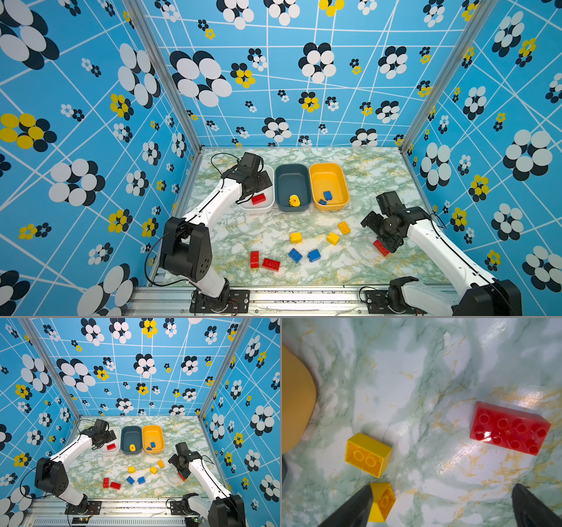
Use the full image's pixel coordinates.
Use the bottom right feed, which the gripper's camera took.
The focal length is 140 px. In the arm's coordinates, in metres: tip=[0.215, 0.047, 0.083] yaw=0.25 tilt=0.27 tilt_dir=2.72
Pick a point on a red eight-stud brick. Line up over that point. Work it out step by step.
Red eight-stud brick: pixel (509, 428)
Going straight down, the gripper lands at: (452, 438)
Error right in the image ≈ 0.053 m
Error up in the image ≈ 0.024 m
Image right, in the arm's axes = (cos(yaw), sin(yaw)) = (cos(0.25), sin(0.25)) = (0.969, 0.247)
Image up, in the arm's axes = (-sin(yaw), cos(yaw)) = (-0.247, 0.969)
Move = error right × image right + error up × image up = 0.053 × (0.969, 0.247) + 0.024 × (-0.247, 0.969) = (0.045, 0.036) m
New position = tip + move = (0.215, 0.047) + (0.045, 0.036) = (0.260, 0.083) m
Length of the move = √(0.045² + 0.036²) = 0.058 m
Lined up to begin with (within 0.02 m)? 0.058 ≥ 0.02, so no
